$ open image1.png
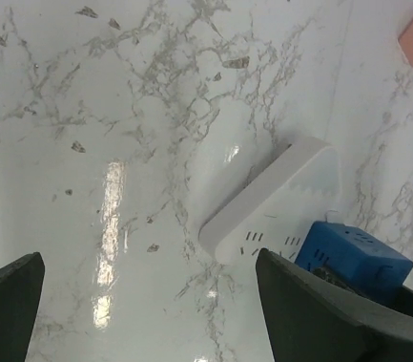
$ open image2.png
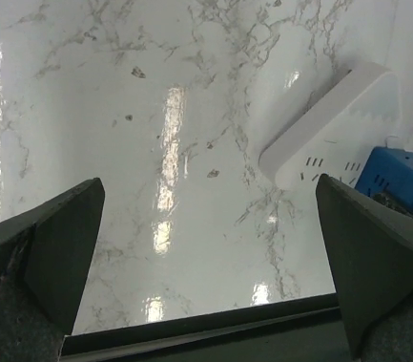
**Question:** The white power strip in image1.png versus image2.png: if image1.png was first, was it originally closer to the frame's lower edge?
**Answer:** Yes

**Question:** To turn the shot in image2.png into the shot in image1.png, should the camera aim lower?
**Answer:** No

